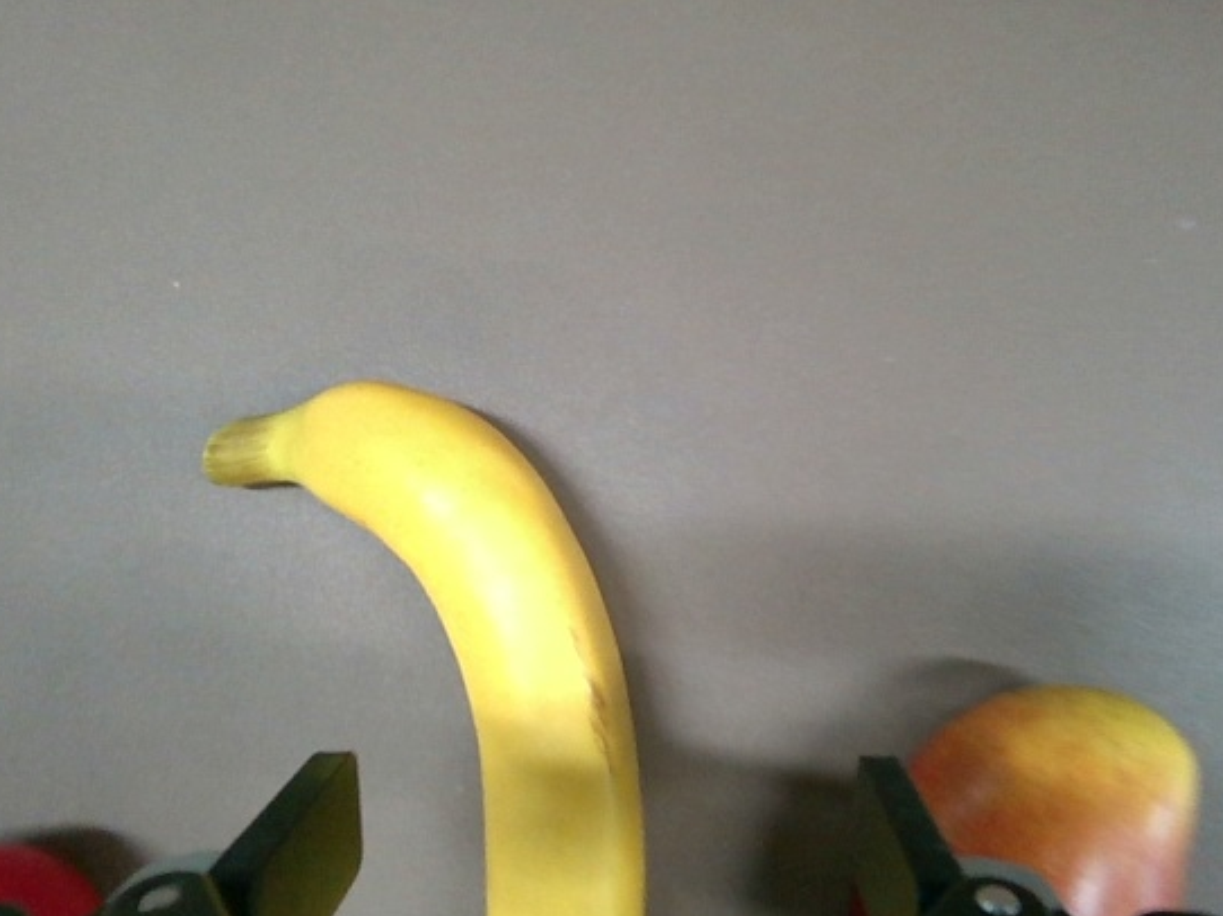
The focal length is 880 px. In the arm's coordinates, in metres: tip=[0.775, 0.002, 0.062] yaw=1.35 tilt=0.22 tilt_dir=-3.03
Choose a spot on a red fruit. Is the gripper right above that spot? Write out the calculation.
Red fruit: at (19, 874)
Where the gripper would land: (626, 772)
Gap right in the image ≈ -0.146 m
Gap up in the image ≈ -0.024 m
Image right, in the arm's axes = (cos(yaw), sin(yaw)) = (cos(1.35), sin(1.35)) = (0.219, 0.976)
Image up, in the arm's axes = (-sin(yaw), cos(yaw)) = (-0.976, 0.219)
Move = gap right · image right + gap up · image up = -0.146 · (0.219, 0.976) + (-0.024) · (-0.976, 0.219) = (-0.009, -0.148) m
Goal = tip + move = (0.775, 0.002) + (-0.009, -0.148) = (0.766, -0.146) m
Distance to move = √((-0.009)² + (-0.148)²) = 0.148 m
Lined up (within 0.02 m)? 0.148 ≥ 0.02, so no
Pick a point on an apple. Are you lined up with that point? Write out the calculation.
Apple: at (1063, 781)
Where the gripper would land: (626, 772)
Gap right in the image ≈ 0.089 m
Gap up in the image ≈ 0.001 m
Image right, in the arm's axes = (cos(yaw), sin(yaw)) = (cos(1.35), sin(1.35)) = (0.219, 0.976)
Image up, in the arm's axes = (-sin(yaw), cos(yaw)) = (-0.976, 0.219)
Move = gap right · image right + gap up · image up = 0.089 · (0.219, 0.976) + 0.001 · (-0.976, 0.219) = (0.019, 0.087) m
Goal = tip + move = (0.775, 0.002) + (0.019, 0.087) = (0.794, 0.089) m
Distance to move = √(0.019² + 0.087²) = 0.089 m
Lined up (within 0.02 m)? 0.089 ≥ 0.02, so no
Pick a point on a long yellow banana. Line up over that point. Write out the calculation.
Long yellow banana: at (407, 461)
Where the gripper would land: (626, 772)
Gap right in the image ≈ -0.051 m
Gap up in the image ≈ 0.072 m
Image right, in the arm's axes = (cos(yaw), sin(yaw)) = (cos(1.35), sin(1.35)) = (0.219, 0.976)
Image up, in the arm's axes = (-sin(yaw), cos(yaw)) = (-0.976, 0.219)
Move = gap right · image right + gap up · image up = -0.051 · (0.219, 0.976) + 0.072 · (-0.976, 0.219) = (-0.081, -0.034) m
Goal = tip + move = (0.775, 0.002) + (-0.081, -0.034) = (0.694, -0.032) m
Distance to move = √((-0.081)² + (-0.034)²) = 0.088 m
Lined up before the move (within 0.02 m)? 0.088 ≥ 0.02, so no
